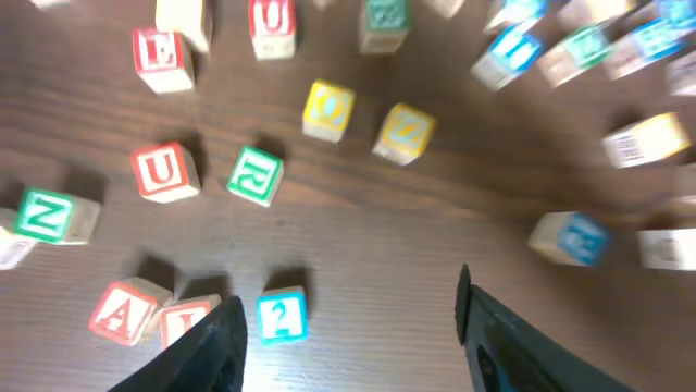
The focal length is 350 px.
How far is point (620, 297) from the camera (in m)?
0.281
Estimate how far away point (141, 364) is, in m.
0.236
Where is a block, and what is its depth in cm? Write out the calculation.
Pixel: (257, 173)
Endpoints: (247, 198), (266, 153)
Apparent span = √((266 - 247)² + (198 - 153)²) = 49 px
Real span ≈ 3.2 cm
Depth = focal length · real span / apparent span = 350 · 3.2 / 49 = 22.9 cm
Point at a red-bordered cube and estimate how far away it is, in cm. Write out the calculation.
Pixel: (272, 26)
Endpoints: (250, 29), (295, 29)
Apparent span = 295 - 250 = 45 px
Real span ≈ 3.1 cm
Depth = focal length · real span / apparent span = 350 · 3.1 / 45 = 24.1 cm
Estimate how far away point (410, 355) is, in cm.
25.7
